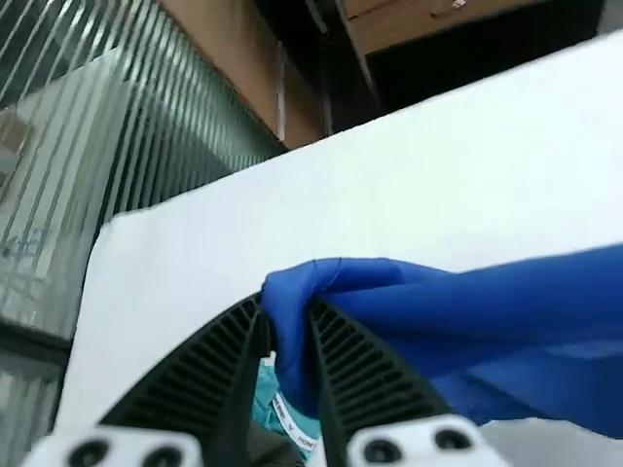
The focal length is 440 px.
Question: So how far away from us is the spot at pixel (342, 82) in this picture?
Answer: 1.559 meters

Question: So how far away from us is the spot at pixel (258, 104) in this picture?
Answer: 1.058 meters

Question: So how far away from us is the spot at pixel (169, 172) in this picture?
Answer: 0.785 meters

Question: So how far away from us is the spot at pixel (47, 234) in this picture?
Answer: 0.558 meters

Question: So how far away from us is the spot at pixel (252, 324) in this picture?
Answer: 0.113 meters

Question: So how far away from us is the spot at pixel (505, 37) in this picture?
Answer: 1.081 meters

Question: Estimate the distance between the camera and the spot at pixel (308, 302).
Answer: 0.129 meters

